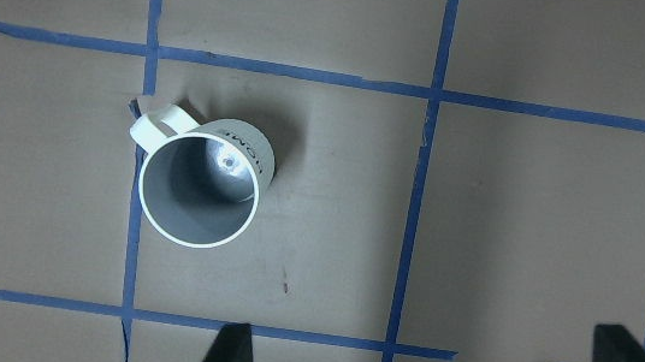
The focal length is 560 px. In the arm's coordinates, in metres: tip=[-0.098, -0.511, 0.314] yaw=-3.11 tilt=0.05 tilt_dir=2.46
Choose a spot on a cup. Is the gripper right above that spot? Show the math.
Cup: pixel (205, 177)
Going straight down, the gripper lands at: (378, 149)
Error right in the picture ≈ -0.152 m
Error up in the picture ≈ -0.019 m
Picture right, in the arm's axes = (cos(yaw), sin(yaw)) = (cos(-3.11), sin(-3.11)) = (-1.000, -0.032)
Picture up, in the arm's axes = (-sin(yaw), cos(yaw)) = (0.032, -1.000)
Move = error right × picture right + error up × picture up = -0.152 × (-1.000, -0.032) + (-0.019) × (0.032, -1.000) = (0.151, 0.024) m
Goal = tip + move = (-0.098, -0.511) + (0.151, 0.024) = (0.053, -0.487) m
Length of the move = √(0.151² + 0.024²) = 0.153 m
Lined up (within 0.02 m)? 0.153 ≥ 0.02, so no
